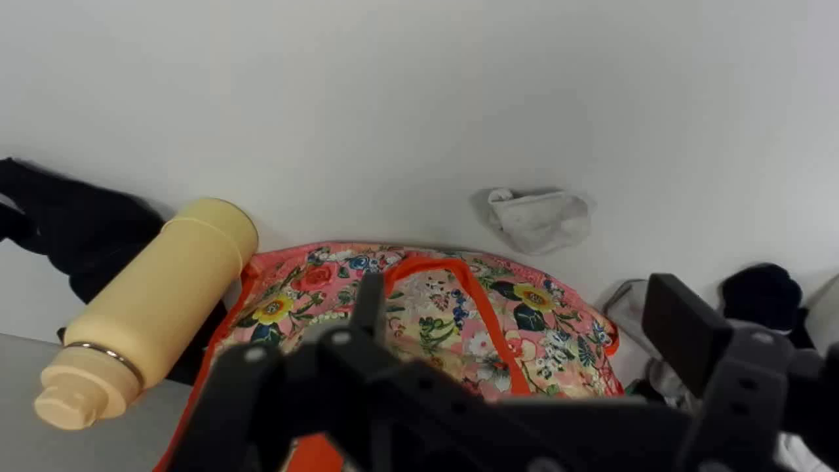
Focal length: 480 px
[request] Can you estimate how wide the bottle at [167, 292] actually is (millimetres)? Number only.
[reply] 90
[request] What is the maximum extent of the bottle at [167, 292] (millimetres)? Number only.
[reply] 261
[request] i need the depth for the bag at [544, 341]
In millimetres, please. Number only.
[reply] 428
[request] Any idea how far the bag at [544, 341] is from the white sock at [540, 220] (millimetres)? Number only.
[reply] 117
